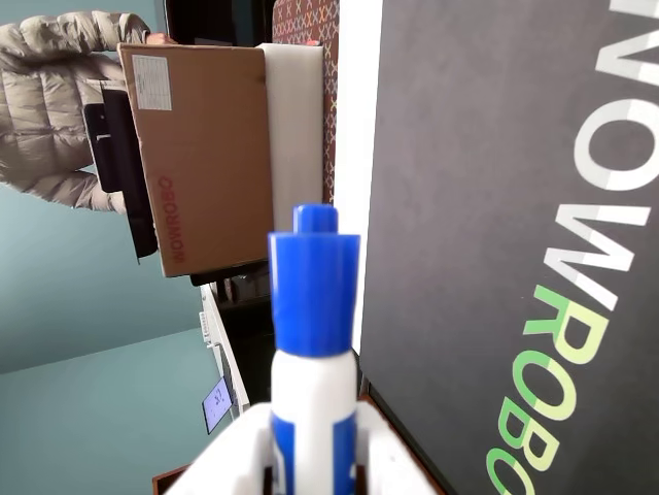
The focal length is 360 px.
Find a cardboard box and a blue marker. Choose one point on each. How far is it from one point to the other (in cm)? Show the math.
Cardboard box: pixel (201, 155), depth ≈ 58.2 cm
Blue marker: pixel (314, 341), depth ≈ 8.3 cm
Offset in the image plane ≈ 27.0 cm
Depth offset = 58.2 − 8.3 = 49.9 cm
Total distance = √(offset in the image plane² + depth offset²) = √(27.0² + 49.9²) = 56.7 cm
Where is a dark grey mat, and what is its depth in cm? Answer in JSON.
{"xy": [484, 206], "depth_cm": 22.1}
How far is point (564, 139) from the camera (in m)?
0.172
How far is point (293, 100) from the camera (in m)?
0.611
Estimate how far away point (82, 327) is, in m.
2.369
